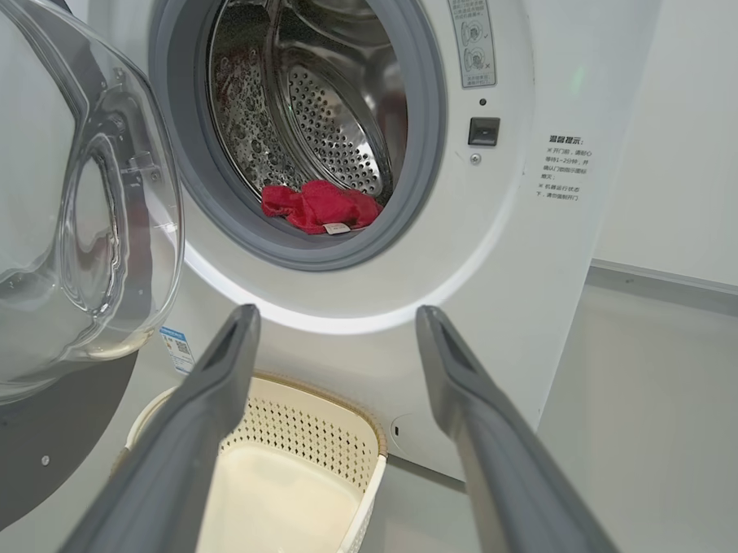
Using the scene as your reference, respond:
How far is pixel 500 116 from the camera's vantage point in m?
0.306

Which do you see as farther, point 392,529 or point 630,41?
point 392,529

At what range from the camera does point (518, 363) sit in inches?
14.86

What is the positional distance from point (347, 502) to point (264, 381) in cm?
18.3

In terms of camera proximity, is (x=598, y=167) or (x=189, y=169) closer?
(x=598, y=167)

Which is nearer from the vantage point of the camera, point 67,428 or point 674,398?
point 67,428

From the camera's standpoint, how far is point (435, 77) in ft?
1.011

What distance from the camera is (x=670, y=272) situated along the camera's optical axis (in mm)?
823

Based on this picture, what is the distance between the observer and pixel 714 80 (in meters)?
0.675

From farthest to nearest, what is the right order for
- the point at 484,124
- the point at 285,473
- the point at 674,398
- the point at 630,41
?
the point at 674,398
the point at 285,473
the point at 484,124
the point at 630,41

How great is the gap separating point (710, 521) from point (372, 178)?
0.661 meters

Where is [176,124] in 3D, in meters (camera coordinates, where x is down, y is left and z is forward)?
(-0.168, 0.212, 0.430)

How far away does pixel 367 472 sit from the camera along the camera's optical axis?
45.5 centimetres

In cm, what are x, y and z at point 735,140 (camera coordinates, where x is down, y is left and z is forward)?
(-21.5, -58.1, 69.7)

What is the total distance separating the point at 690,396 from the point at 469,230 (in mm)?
555

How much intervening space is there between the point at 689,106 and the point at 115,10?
823mm

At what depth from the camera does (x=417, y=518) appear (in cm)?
47.3

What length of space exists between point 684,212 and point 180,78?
2.757 feet

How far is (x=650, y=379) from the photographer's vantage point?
68.1 centimetres

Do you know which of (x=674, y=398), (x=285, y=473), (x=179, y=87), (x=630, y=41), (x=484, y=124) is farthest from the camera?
(x=674, y=398)

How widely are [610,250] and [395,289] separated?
24.77 inches

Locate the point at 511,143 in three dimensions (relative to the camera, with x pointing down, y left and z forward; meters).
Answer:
(-0.096, -0.101, 0.310)

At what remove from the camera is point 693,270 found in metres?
0.806
